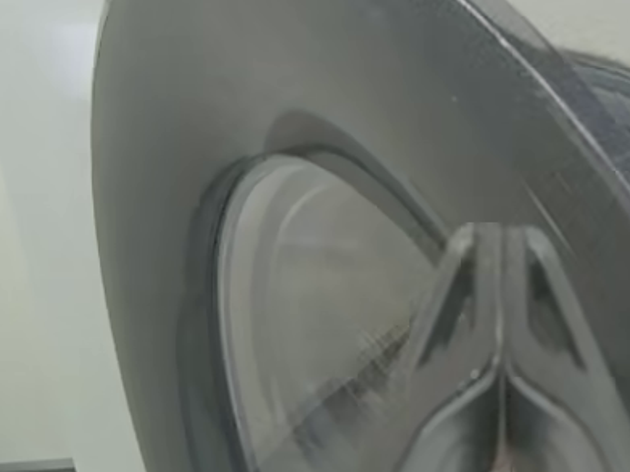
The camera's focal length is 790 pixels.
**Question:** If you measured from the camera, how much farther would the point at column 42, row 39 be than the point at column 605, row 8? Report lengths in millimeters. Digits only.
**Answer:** 87

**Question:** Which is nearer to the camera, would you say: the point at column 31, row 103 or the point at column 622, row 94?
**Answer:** point at column 622, row 94

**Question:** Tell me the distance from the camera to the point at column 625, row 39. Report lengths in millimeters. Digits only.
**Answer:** 421

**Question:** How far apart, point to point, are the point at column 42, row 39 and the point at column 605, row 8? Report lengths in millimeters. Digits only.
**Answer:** 333

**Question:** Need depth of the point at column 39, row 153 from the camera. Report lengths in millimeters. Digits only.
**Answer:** 523

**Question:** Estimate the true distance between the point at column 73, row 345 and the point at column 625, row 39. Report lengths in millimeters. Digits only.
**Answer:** 391

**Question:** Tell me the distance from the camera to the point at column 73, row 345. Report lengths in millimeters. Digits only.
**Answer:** 547

